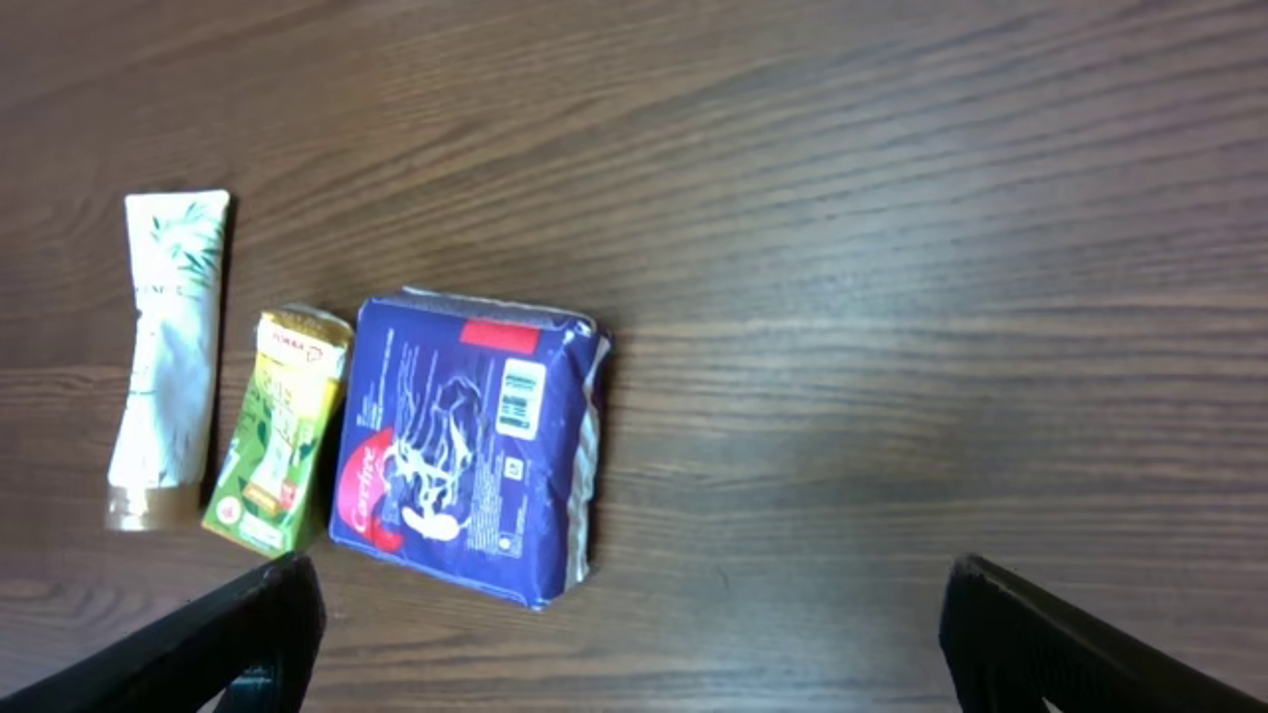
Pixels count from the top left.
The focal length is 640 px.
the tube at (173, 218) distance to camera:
16.1 inches.
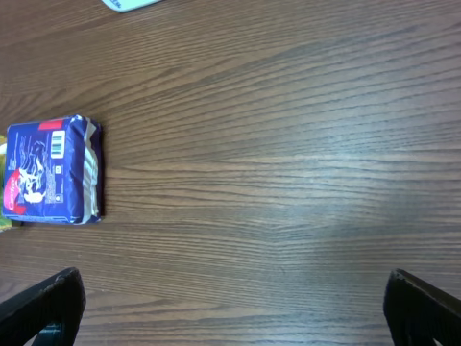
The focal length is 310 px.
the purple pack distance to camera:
14.8 inches.
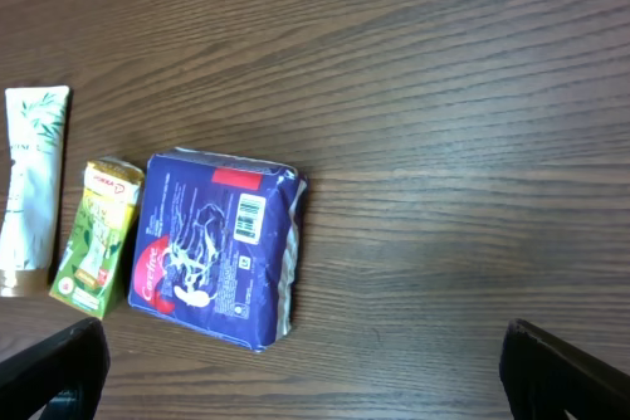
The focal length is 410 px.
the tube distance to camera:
16.4 inches.
